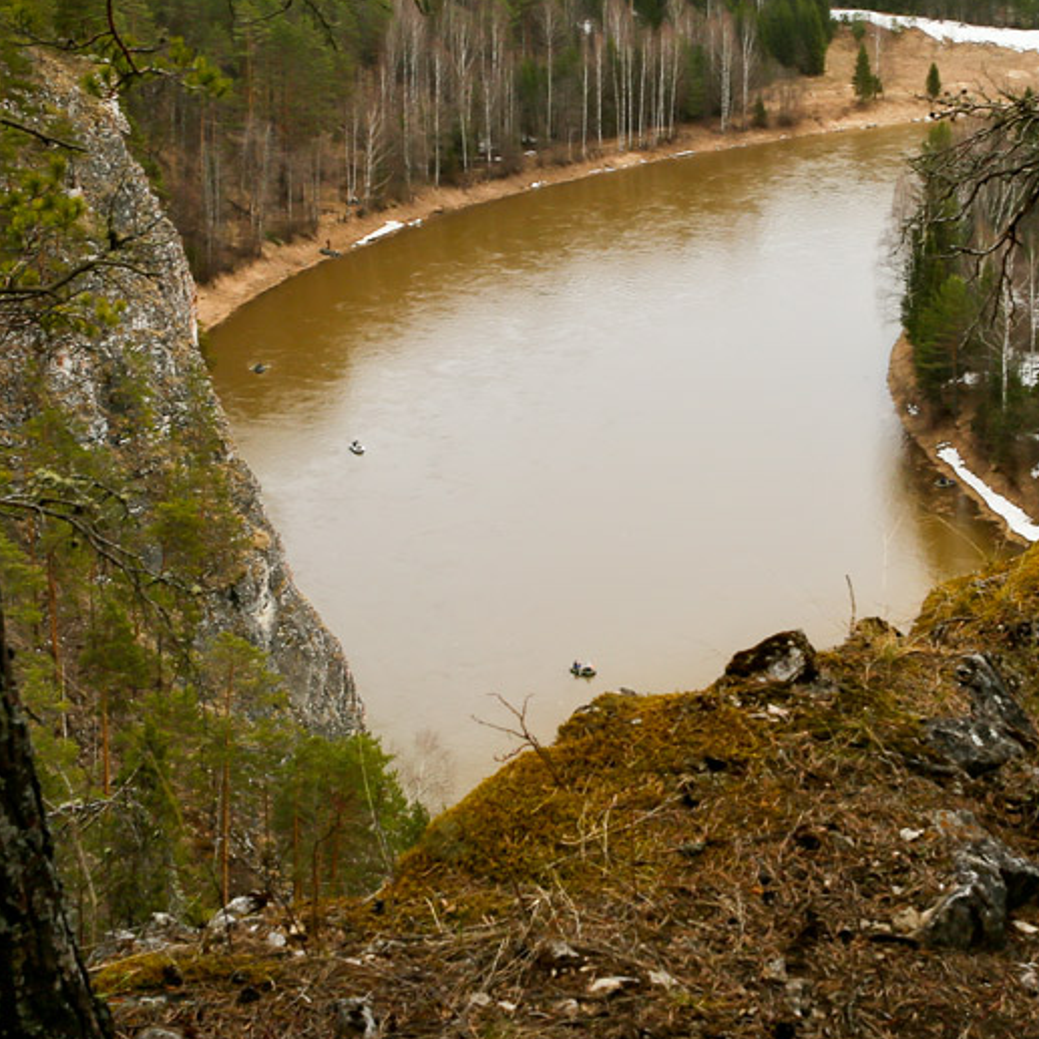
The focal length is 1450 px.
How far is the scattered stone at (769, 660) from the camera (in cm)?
501.6
